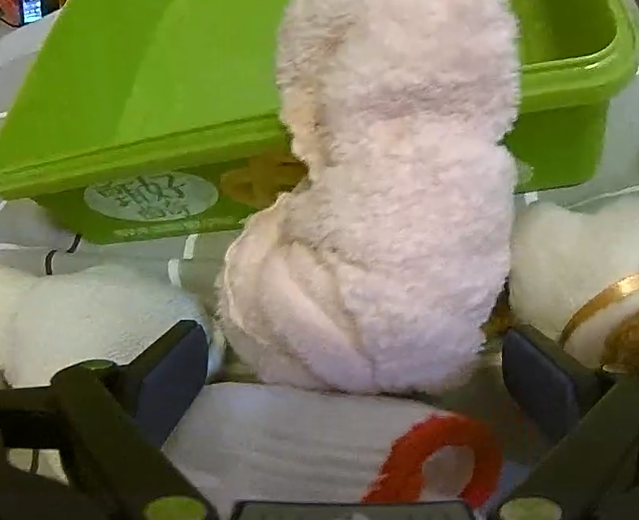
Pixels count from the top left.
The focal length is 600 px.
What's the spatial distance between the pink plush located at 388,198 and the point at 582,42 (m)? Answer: 0.115 metres.
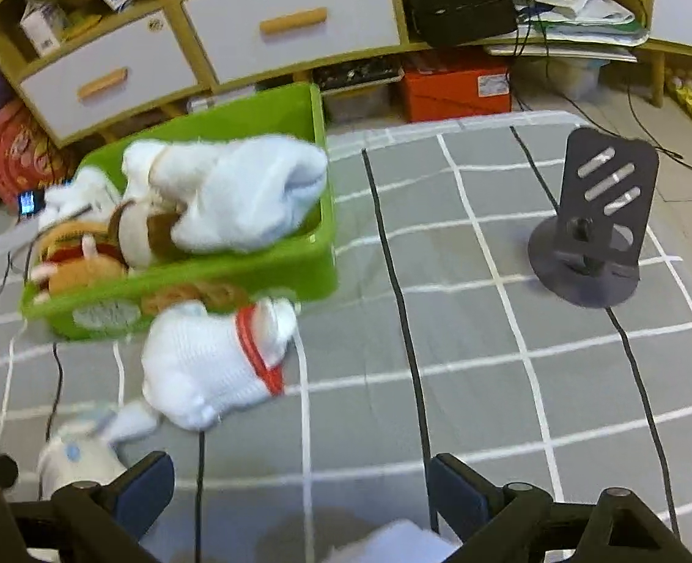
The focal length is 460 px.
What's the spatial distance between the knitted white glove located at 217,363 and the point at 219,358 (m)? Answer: 0.003 metres.
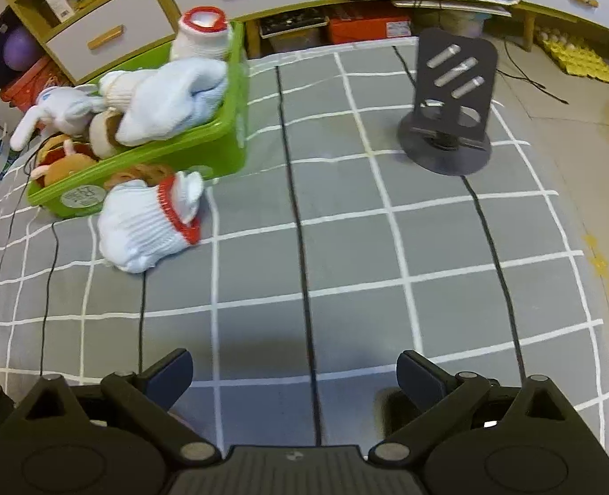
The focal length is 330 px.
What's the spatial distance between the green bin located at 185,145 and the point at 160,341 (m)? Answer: 0.156 metres.
